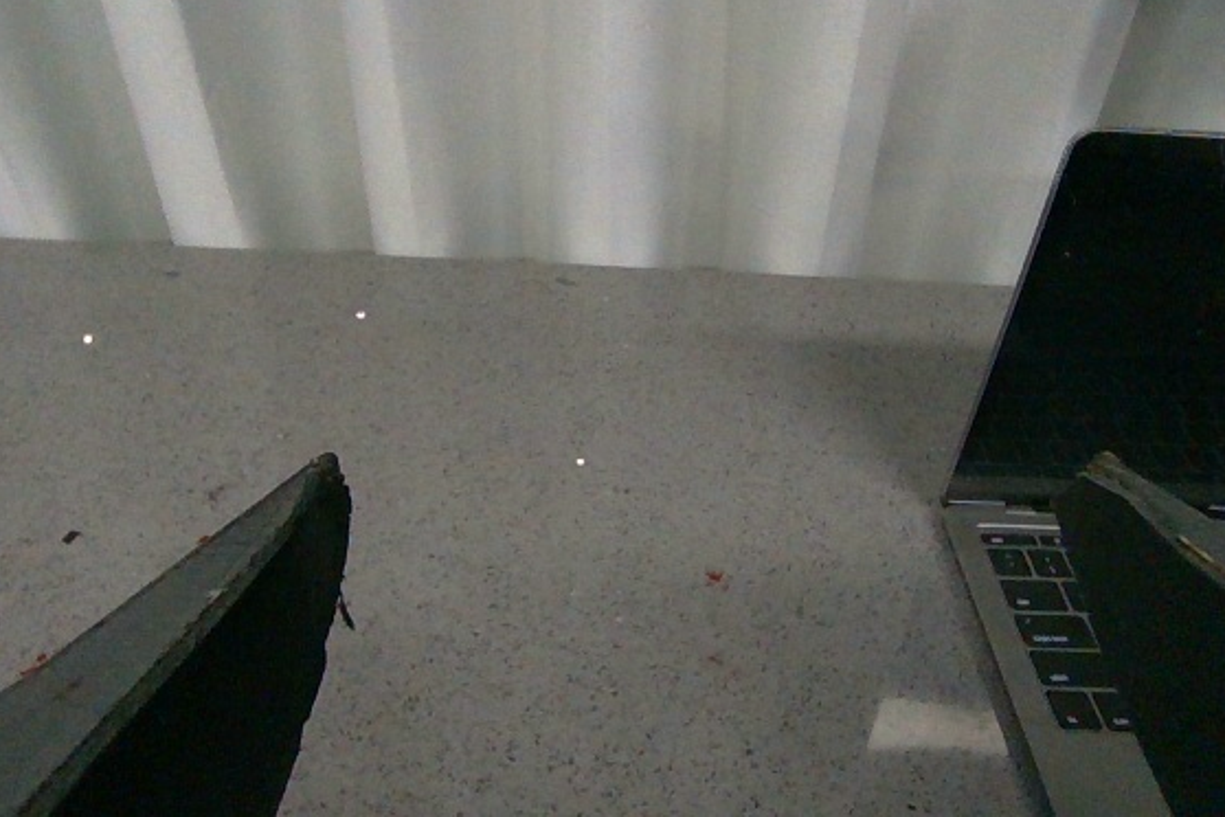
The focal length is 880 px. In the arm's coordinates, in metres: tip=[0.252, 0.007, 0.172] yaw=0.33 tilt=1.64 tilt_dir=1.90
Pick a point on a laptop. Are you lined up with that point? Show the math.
Laptop: pixel (1155, 359)
Where the gripper would land if lowered straight down: below the image
Offset right in the image ≈ 0.223 m
Offset up in the image ≈ 0.244 m
Image right, in the arm's axes = (cos(yaw), sin(yaw)) = (cos(0.33), sin(0.33)) = (0.946, 0.324)
Image up, in the arm's axes = (-sin(yaw), cos(yaw)) = (-0.324, 0.946)
Move = offset right · image right + offset up · image up = 0.223 · (0.946, 0.324) + 0.244 · (-0.324, 0.946) = (0.132, 0.303) m
New position = tip + move = (0.252, 0.007) + (0.132, 0.303) = (0.384, 0.310) m
Length of the move = √(0.132² + 0.303²) = 0.331 m
Lined up (within 0.02 m)? 0.331 ≥ 0.02, so no
